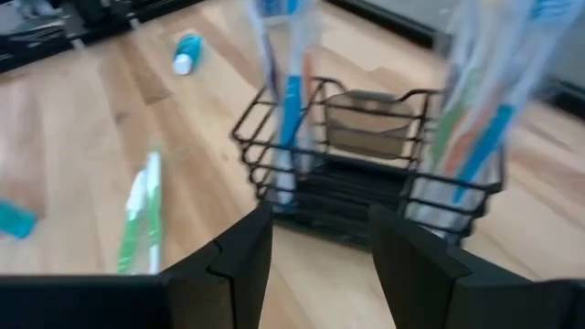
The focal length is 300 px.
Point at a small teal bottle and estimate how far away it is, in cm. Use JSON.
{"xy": [187, 51], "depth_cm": 44.8}
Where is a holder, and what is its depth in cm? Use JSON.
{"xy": [356, 179], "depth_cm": 26.7}
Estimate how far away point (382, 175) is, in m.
0.266
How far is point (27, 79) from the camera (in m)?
0.497
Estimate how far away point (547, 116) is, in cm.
29.8
